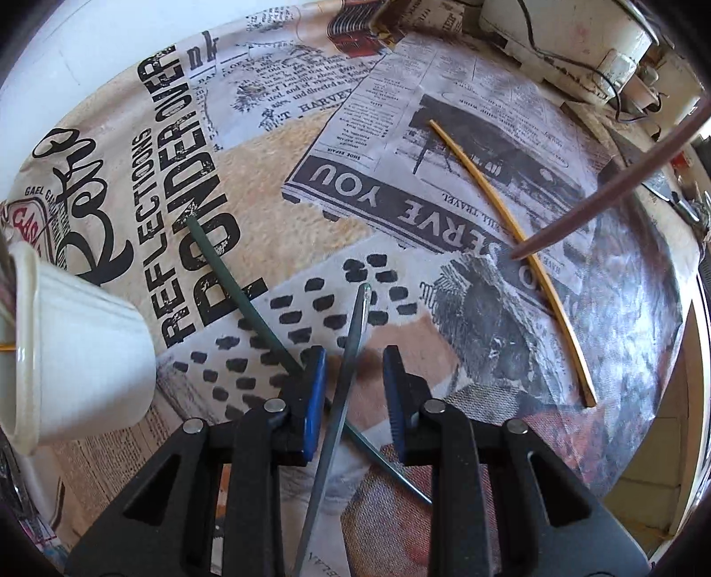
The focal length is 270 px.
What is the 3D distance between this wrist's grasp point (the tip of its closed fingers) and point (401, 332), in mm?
26

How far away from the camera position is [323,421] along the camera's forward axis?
120mm

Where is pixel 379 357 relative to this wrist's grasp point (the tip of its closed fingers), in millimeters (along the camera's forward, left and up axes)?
(-2, -11, 0)

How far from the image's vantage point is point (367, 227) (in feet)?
0.482

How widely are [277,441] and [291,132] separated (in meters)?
0.182

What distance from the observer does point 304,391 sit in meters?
0.086

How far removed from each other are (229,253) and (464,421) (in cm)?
13.7

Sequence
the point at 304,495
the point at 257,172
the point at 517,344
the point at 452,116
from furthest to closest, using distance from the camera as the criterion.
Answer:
the point at 452,116 > the point at 257,172 > the point at 517,344 > the point at 304,495

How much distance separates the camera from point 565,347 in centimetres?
13.4

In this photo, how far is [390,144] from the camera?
0.164m

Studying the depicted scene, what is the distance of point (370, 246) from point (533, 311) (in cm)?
10.5

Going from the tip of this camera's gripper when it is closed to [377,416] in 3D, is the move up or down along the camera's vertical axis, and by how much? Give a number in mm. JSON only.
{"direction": "down", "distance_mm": 28}

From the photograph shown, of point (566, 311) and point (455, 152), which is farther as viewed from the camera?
point (455, 152)

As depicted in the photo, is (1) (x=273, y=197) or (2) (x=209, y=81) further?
(2) (x=209, y=81)

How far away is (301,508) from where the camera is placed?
105 mm

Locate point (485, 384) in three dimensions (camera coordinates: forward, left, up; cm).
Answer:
(12.7, -6.8, -5.2)

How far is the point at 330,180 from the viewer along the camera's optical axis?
154mm

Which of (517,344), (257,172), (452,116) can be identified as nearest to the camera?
(517,344)

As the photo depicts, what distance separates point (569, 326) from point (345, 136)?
0.638ft

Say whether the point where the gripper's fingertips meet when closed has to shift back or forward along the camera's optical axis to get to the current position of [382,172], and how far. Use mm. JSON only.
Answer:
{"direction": "forward", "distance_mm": 27}

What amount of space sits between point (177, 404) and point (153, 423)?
0.080 ft

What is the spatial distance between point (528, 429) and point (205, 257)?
16.6cm

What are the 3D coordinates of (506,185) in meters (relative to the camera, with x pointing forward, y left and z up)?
(0.162, -0.106, 0.071)

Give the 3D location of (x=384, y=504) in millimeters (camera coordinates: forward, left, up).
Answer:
(107, -15, -113)

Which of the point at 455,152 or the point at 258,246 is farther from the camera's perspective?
the point at 455,152

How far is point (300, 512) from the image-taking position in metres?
0.104

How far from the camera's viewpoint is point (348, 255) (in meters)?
0.142
